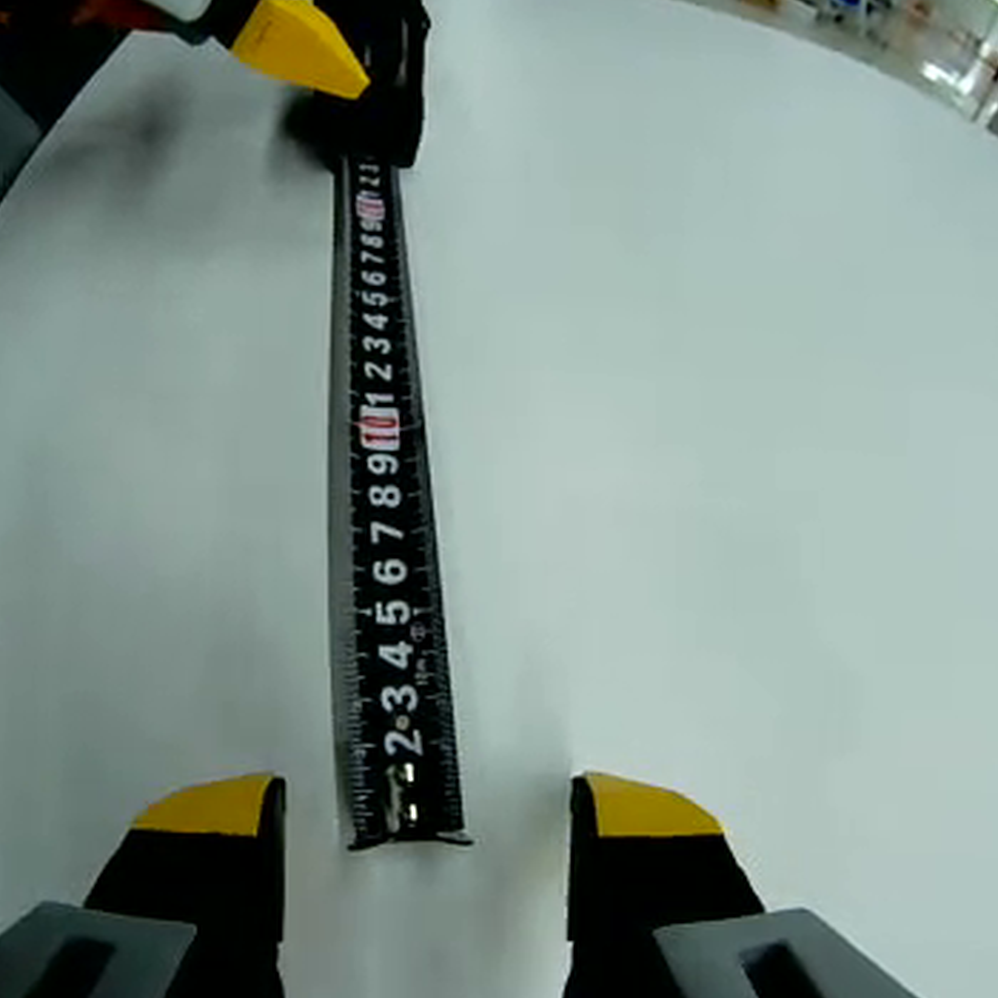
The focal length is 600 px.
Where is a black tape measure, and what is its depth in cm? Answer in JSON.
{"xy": [394, 694], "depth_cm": 13.2}
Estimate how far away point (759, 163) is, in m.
0.257
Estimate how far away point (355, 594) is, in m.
0.143
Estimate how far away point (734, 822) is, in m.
0.126
